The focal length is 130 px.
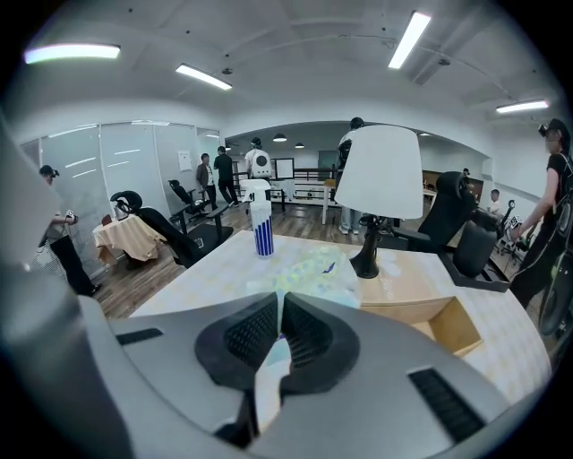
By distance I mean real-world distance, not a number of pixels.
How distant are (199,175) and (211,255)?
318.6 cm

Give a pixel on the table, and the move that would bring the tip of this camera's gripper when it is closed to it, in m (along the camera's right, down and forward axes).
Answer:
(188, 288), offset (-0.256, 0.116, 0.193)

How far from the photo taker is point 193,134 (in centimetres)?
239.4

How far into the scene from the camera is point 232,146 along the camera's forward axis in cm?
369.1

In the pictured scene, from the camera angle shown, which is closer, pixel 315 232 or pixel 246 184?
pixel 246 184

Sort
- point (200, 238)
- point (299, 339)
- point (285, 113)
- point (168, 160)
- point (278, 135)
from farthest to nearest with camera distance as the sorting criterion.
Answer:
1. point (278, 135)
2. point (285, 113)
3. point (168, 160)
4. point (200, 238)
5. point (299, 339)

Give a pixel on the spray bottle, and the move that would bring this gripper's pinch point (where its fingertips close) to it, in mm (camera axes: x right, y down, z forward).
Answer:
(262,228), offset (-57, -47, 270)

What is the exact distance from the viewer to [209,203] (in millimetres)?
3079

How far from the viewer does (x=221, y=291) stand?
0.301m

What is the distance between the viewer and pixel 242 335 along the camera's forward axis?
0.202 ft

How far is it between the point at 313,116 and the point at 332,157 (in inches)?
45.97

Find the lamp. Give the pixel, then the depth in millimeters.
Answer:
(380,184), 222 millimeters

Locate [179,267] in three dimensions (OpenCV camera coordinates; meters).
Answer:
(-1.289, 0.508, 1.351)

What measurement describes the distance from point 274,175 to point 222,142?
6.892 ft

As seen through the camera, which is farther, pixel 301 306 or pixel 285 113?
pixel 285 113

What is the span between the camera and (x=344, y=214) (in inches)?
79.01

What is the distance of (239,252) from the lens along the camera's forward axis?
46.0cm

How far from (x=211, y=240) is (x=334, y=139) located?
3653 mm

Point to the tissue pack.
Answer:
[313,268]

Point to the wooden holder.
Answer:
(438, 327)

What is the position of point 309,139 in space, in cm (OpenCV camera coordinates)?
(65.2, -234.6, 324.4)

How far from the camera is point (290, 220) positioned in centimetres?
255.9
